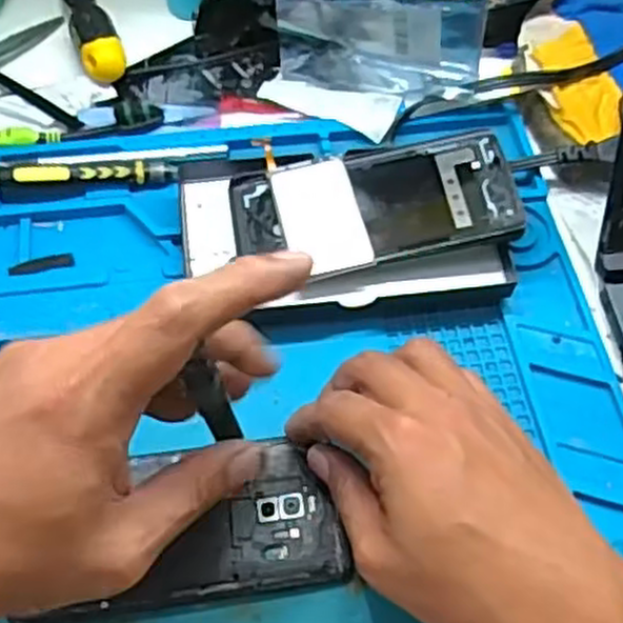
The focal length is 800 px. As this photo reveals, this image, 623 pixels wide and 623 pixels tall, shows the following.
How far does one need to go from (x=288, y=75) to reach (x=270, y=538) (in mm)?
307

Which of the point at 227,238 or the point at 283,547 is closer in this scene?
the point at 283,547

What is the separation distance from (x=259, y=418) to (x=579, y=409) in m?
0.17

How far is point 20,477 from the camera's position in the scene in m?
0.25

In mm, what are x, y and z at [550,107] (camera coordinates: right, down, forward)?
(150, -127, 502)

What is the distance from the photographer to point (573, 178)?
49.8 centimetres

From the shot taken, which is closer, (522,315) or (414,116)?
(522,315)

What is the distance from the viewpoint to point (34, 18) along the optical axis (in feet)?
1.84

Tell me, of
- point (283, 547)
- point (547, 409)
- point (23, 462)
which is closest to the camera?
point (23, 462)

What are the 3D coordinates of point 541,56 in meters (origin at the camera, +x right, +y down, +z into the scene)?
(0.149, -0.166, 0.521)

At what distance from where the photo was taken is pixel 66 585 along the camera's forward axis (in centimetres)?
26.7

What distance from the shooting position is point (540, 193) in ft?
1.61

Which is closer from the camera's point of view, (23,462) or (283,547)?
(23,462)

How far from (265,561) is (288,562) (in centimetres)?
1.1

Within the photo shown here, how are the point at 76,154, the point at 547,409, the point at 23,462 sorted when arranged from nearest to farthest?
the point at 23,462 < the point at 547,409 < the point at 76,154

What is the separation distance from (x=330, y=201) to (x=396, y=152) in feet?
0.17

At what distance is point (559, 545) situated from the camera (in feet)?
0.96

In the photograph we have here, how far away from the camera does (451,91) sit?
50.4 centimetres

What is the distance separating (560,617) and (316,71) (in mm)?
374

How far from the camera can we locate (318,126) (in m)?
0.51

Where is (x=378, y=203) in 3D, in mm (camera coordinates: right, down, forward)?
(58, -94, 699)

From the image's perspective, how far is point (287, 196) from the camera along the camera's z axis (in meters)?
0.46

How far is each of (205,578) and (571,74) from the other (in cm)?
36.8
